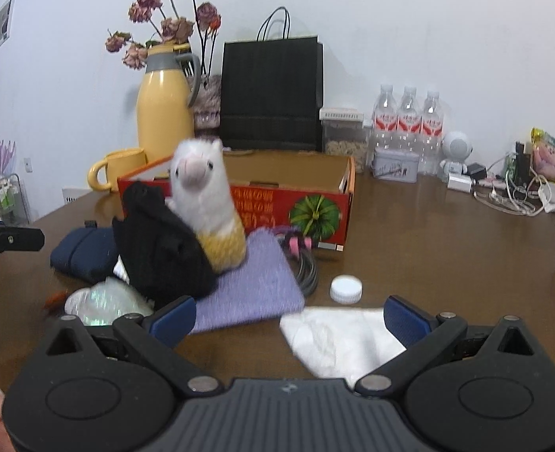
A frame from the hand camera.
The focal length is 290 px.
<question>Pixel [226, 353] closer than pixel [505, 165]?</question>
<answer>Yes.</answer>
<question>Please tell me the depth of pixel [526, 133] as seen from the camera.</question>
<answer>58.1 centimeters.</answer>
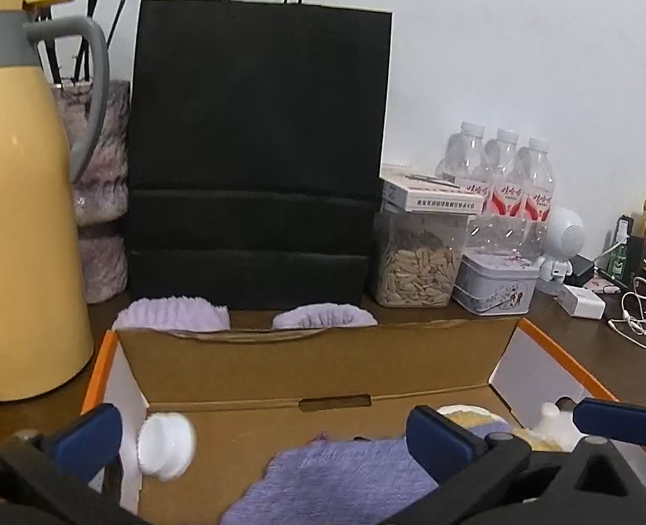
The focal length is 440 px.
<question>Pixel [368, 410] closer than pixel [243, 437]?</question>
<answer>No.</answer>
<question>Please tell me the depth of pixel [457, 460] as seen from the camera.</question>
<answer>10.2 centimeters.</answer>
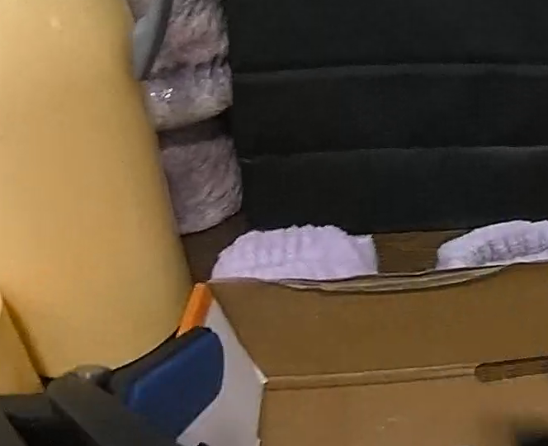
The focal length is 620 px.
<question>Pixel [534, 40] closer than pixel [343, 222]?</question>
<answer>Yes.</answer>
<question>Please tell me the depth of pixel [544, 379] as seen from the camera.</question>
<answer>29.2 centimeters.</answer>
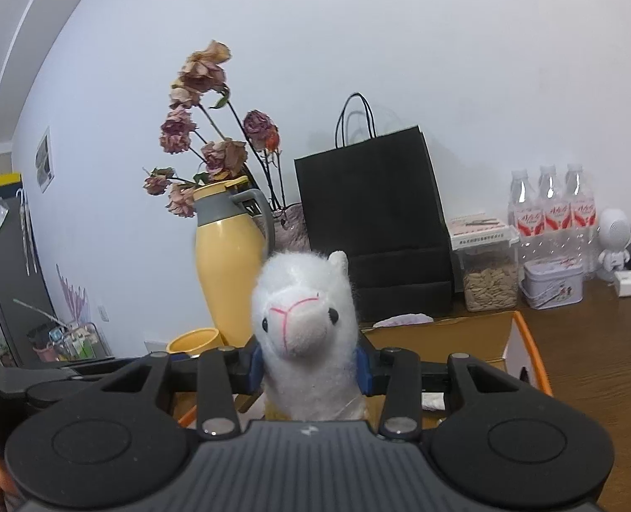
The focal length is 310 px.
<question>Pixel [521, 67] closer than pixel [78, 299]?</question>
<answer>Yes.</answer>
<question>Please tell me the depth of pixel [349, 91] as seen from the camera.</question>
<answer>58.5 centimeters.</answer>
